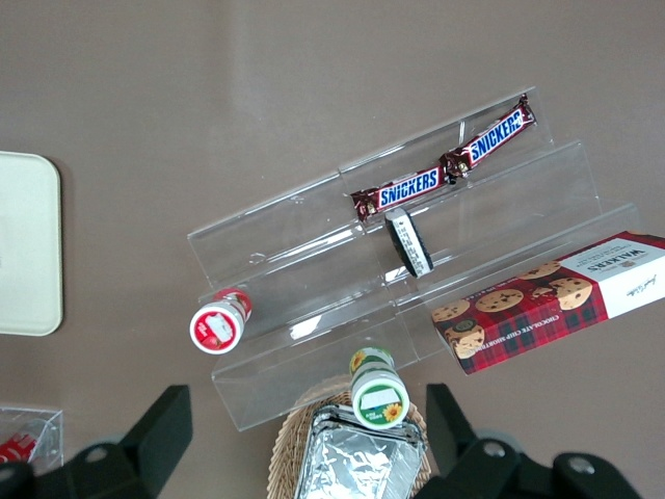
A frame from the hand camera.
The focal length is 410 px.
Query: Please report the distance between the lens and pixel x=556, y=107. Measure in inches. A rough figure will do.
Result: 22 in
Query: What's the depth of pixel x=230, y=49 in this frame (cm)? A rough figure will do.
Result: 54 cm
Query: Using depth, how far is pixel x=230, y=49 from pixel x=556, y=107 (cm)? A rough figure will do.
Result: 45 cm
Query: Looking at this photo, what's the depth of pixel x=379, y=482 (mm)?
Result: 544 mm
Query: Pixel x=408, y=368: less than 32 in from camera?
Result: yes
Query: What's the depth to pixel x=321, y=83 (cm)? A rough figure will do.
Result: 55 cm
